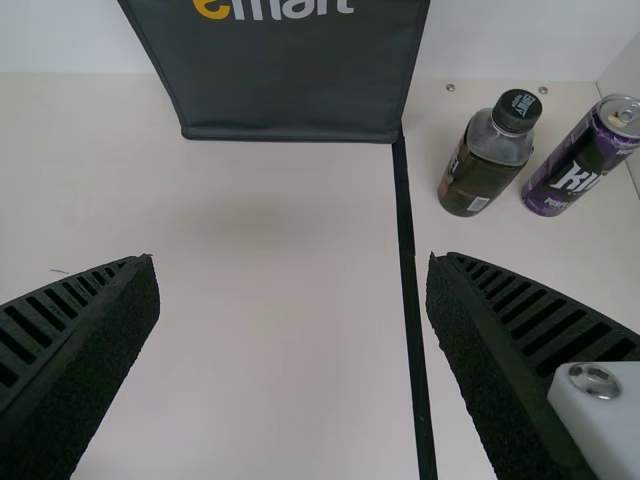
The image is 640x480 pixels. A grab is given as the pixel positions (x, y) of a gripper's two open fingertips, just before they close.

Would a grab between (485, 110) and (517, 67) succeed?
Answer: No

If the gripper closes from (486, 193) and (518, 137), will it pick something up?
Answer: No

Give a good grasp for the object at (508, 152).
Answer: [[466, 115], [548, 143]]

